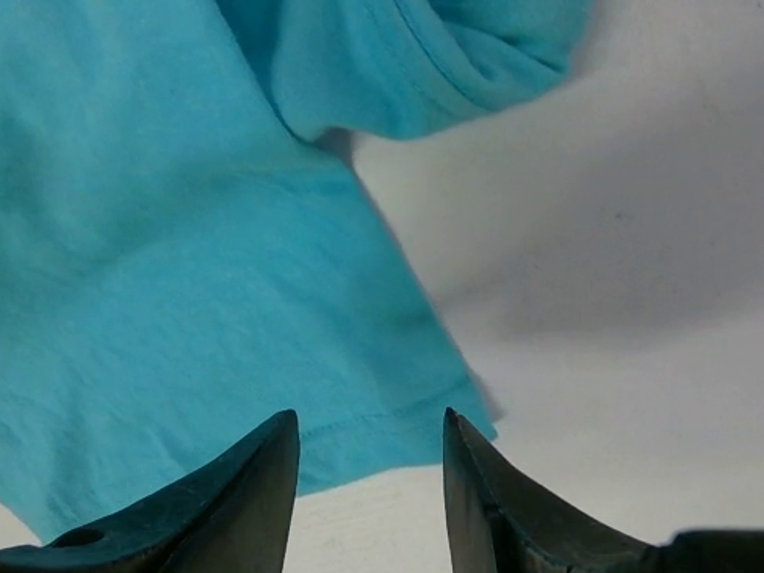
does the teal cloth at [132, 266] fall within 20 cm of gripper tips
Answer: yes
